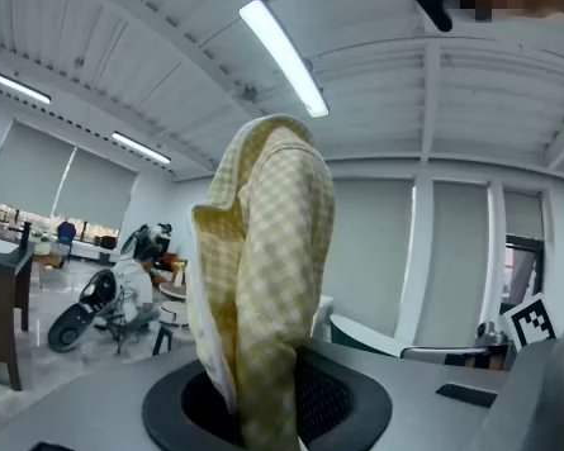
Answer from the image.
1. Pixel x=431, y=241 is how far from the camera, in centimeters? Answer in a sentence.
From the viewpoint of this photo, pixel x=431, y=241 is 200.7 cm away.
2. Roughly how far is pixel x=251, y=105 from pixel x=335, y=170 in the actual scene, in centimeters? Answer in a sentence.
The Euclidean distance from pixel x=251, y=105 to pixel x=335, y=170 measures 149.5 cm.
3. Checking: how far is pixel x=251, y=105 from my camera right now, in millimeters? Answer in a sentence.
The estimated depth of pixel x=251, y=105 from the camera is 2160 mm.
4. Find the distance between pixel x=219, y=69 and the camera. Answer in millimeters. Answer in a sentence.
Pixel x=219, y=69 sits 1681 mm from the camera.
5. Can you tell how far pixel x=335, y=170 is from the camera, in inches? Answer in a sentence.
The z-distance from the camera to pixel x=335, y=170 is 112.7 in.
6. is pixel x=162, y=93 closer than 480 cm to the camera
Yes.
